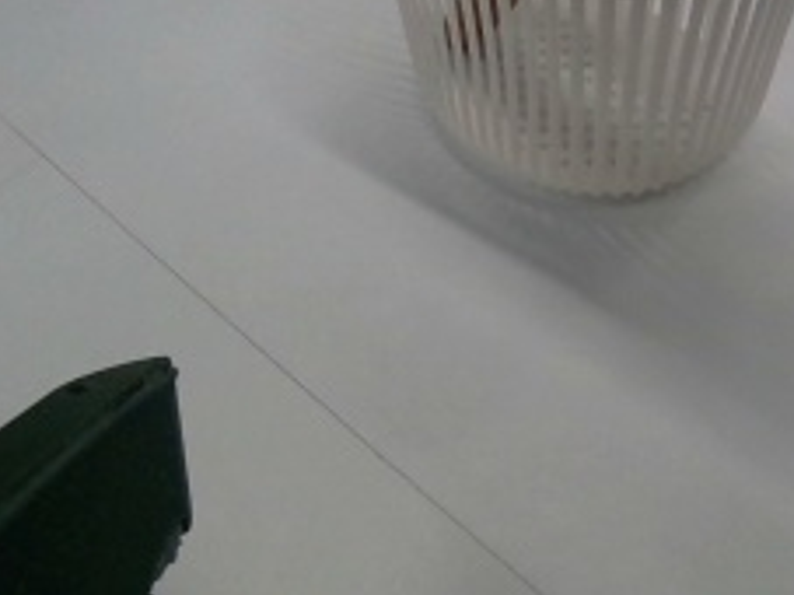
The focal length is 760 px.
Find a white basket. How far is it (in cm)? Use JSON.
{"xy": [596, 64], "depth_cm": 20.3}
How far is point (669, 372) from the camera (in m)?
0.221
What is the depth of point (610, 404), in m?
0.218
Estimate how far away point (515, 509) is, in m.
0.205
